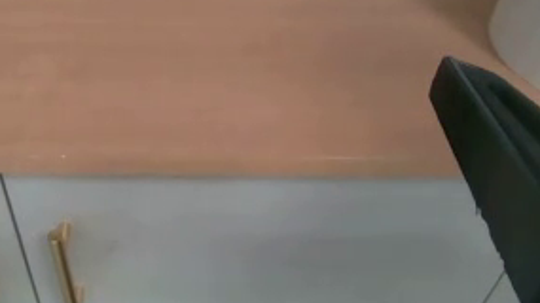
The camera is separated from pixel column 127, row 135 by 16 inches.
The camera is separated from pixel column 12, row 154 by 15 inches.
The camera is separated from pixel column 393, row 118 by 18 inches.
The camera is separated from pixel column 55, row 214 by 16 inches.
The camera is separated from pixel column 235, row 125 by 17 inches.
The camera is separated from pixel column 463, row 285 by 22 inches.
